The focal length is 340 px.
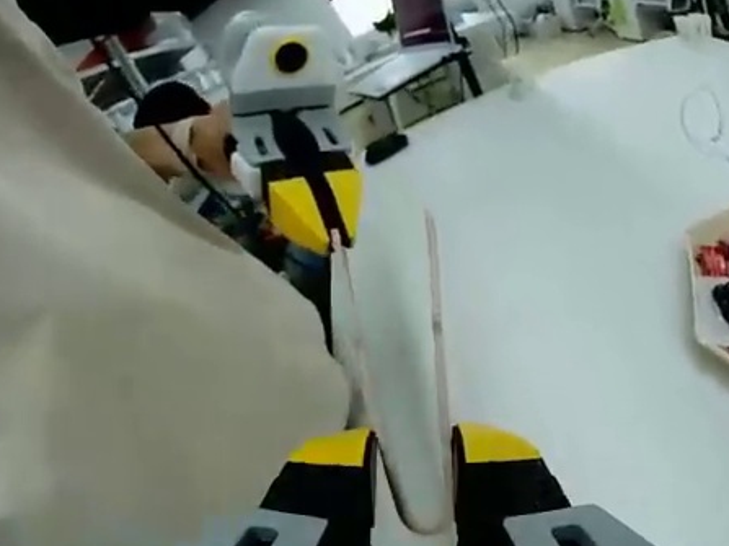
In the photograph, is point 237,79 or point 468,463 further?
point 237,79

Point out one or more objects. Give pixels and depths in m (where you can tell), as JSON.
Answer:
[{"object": "thin cable", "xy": [715, 136]}, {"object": "hexagonal tray", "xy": [703, 328], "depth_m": 0.155}, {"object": "beige shirt", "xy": [67, 352]}]

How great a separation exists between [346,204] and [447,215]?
1.000 feet

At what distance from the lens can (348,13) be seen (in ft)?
11.456

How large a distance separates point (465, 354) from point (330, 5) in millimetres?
4642

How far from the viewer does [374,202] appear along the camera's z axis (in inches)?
22.96

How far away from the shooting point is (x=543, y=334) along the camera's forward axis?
0.270 meters

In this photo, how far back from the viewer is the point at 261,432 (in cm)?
23.2

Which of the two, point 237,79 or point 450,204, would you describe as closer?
point 237,79

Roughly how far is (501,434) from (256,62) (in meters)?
0.238

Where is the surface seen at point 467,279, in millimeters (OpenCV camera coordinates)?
(110, 7, 362)

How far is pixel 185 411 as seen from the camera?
0.191 meters

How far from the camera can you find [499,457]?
80 millimetres

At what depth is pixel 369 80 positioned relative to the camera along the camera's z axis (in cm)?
92.6

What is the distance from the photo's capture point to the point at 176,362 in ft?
0.666

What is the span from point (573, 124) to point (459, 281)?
1.161ft

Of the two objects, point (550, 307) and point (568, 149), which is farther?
point (568, 149)

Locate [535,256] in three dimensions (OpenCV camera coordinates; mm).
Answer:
(178, -17, 331)
